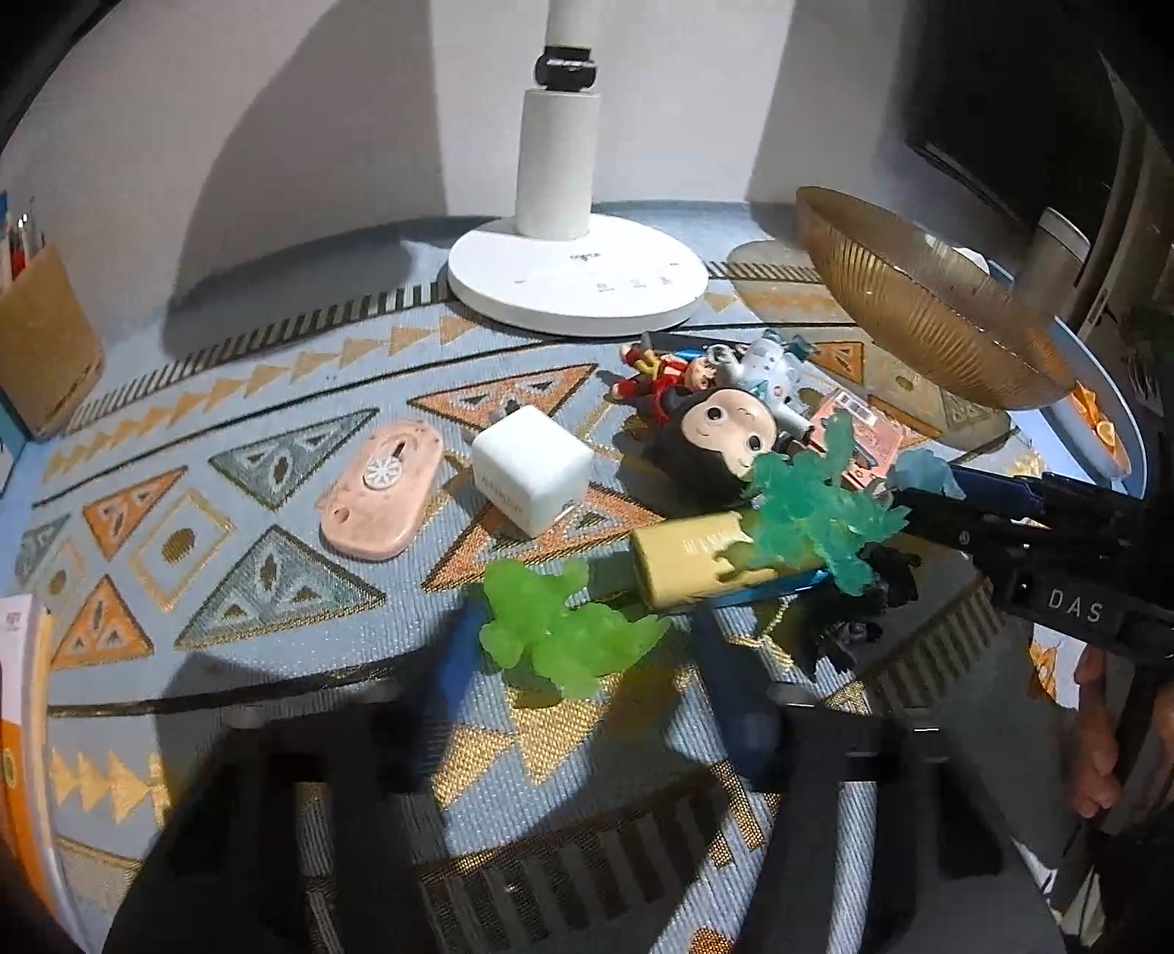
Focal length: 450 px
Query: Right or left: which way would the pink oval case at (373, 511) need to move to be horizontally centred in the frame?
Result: right
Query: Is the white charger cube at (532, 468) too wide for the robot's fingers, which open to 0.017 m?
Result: yes
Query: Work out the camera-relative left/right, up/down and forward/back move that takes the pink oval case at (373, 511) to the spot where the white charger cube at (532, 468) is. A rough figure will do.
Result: right: 0.05 m / up: 0.01 m / back: 0.00 m
